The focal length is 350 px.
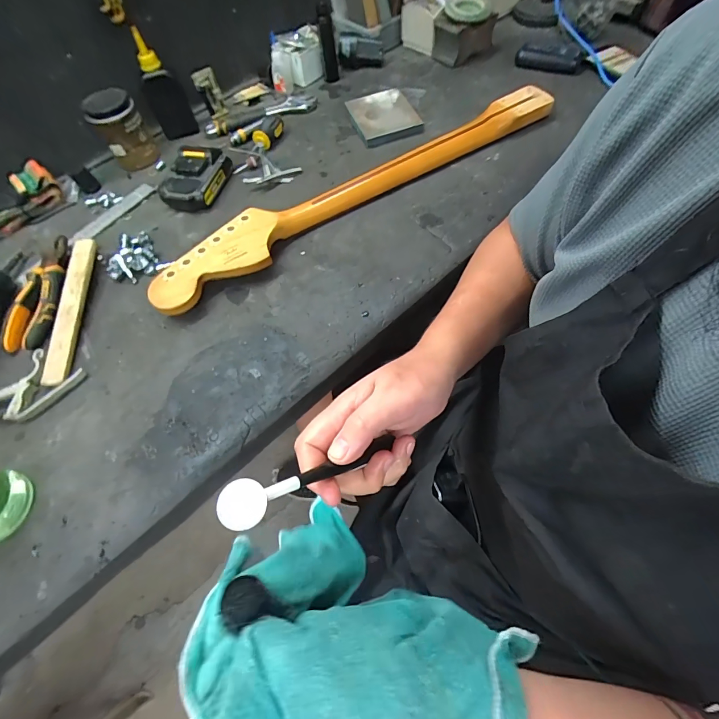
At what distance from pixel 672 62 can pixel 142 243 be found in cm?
56.7

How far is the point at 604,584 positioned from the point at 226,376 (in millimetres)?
377

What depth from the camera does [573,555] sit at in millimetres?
260

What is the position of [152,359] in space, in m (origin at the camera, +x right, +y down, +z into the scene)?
(-0.242, 0.000, 0.414)

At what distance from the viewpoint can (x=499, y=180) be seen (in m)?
0.513

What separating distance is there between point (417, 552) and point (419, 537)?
0.061 feet

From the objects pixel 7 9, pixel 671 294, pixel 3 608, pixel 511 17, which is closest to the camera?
pixel 671 294

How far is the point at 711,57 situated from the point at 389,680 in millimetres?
360

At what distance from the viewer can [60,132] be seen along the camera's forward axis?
1.908 feet

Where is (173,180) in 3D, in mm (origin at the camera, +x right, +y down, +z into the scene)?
(-275, -264, 523)

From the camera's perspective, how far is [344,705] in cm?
17.0

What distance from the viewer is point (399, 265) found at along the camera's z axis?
448 millimetres

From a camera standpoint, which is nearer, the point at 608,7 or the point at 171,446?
the point at 171,446

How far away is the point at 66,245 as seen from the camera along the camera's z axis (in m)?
0.497

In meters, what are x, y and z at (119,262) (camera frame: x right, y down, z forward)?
(-0.313, -0.127, 0.463)

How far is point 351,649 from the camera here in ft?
0.616

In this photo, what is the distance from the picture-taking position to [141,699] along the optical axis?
0.845 metres

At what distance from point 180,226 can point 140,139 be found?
7.79 inches

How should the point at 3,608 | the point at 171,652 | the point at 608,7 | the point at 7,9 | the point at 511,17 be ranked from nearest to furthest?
the point at 3,608 < the point at 7,9 < the point at 608,7 < the point at 511,17 < the point at 171,652

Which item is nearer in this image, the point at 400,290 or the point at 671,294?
the point at 671,294

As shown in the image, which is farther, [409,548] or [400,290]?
[409,548]

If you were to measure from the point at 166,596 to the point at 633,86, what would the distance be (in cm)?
126.6

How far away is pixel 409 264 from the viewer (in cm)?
44.9
